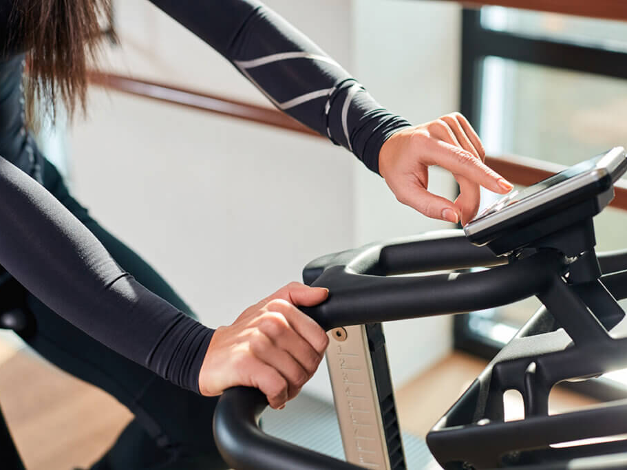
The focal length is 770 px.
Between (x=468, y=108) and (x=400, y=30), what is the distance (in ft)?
0.96

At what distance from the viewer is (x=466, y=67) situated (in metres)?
1.83

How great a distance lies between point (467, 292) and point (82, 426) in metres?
1.59

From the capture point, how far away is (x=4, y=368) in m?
2.24

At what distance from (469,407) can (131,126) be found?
1723 mm

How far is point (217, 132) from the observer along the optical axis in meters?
1.97

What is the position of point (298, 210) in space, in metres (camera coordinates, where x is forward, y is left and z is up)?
(1.86, 0.04, 0.06)

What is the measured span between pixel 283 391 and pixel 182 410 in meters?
0.53

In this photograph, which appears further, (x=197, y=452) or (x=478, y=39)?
(x=478, y=39)

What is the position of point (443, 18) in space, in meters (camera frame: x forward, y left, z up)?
(1.76, -0.30, 0.50)

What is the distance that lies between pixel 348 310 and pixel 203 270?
1.53 meters

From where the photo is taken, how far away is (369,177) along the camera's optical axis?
173 cm

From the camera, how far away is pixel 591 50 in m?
1.64

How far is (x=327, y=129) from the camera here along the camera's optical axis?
3.16 ft

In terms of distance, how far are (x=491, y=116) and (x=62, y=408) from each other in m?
1.35

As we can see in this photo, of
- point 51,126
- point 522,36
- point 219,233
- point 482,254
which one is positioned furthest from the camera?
point 219,233

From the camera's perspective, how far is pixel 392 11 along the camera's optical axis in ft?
5.41

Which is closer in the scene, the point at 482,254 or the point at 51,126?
the point at 482,254

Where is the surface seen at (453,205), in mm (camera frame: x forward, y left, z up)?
(773, -142, 30)

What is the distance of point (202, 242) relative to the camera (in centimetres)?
214

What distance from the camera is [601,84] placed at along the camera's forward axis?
1763 millimetres

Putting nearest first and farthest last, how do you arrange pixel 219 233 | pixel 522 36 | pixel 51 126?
pixel 51 126 → pixel 522 36 → pixel 219 233

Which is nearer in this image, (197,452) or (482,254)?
(482,254)
